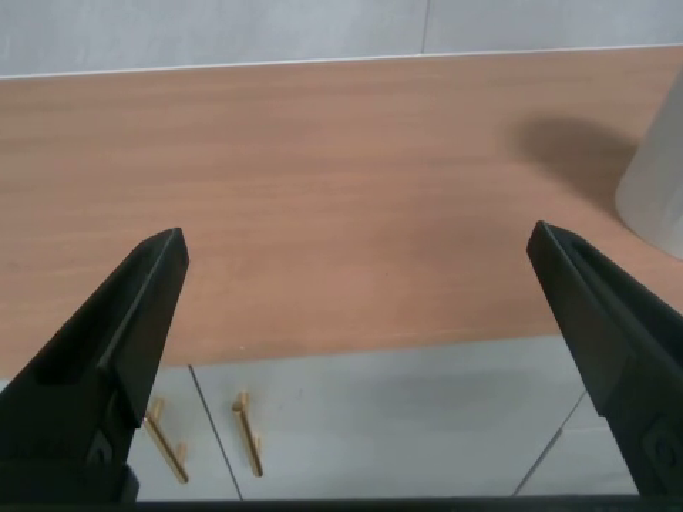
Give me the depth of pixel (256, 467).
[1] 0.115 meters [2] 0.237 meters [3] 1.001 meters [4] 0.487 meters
4

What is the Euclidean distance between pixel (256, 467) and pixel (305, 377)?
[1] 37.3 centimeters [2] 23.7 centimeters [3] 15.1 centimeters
3

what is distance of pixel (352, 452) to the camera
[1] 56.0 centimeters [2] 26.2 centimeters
1

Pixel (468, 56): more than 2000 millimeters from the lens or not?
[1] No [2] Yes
1

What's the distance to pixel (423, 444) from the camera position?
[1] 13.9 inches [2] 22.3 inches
2

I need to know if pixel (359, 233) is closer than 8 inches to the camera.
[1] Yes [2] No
2

